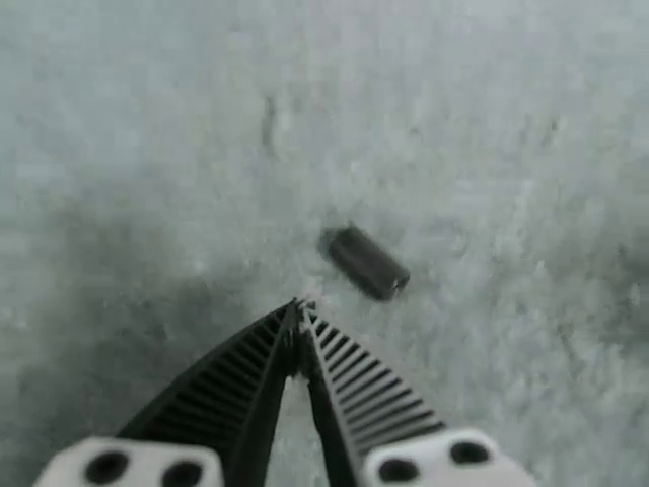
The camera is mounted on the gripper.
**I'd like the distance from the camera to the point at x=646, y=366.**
0.176 m or so.

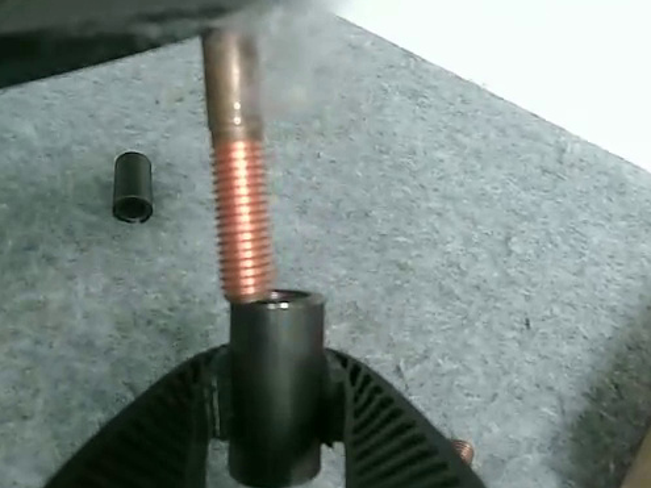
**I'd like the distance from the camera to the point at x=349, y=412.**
0.108 m or so.

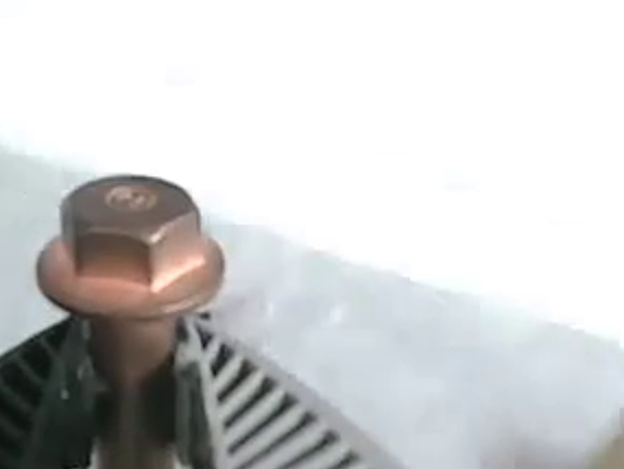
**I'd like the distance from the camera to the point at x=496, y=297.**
0.507 m or so.

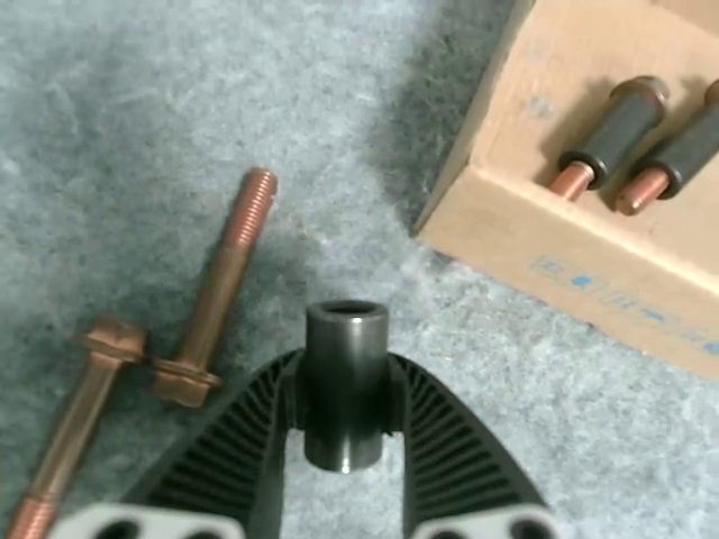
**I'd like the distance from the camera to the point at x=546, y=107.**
0.186 m or so.

